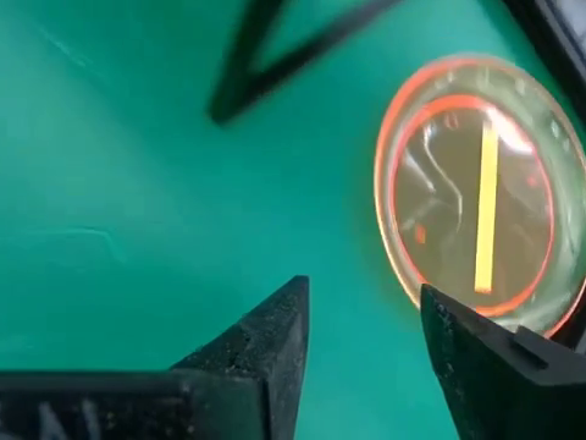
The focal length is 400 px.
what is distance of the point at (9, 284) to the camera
Approximately 134 millimetres.
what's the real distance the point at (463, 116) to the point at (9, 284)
Approximately 214 millimetres.
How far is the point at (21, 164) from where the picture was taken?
Approximately 139 millimetres.
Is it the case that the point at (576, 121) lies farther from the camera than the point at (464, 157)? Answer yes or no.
Yes.
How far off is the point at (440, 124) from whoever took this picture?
Approximately 203 millimetres.
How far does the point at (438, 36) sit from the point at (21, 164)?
Approximately 206 millimetres.
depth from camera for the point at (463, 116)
Approximately 209 millimetres.
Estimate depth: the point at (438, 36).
Approximately 214 millimetres.
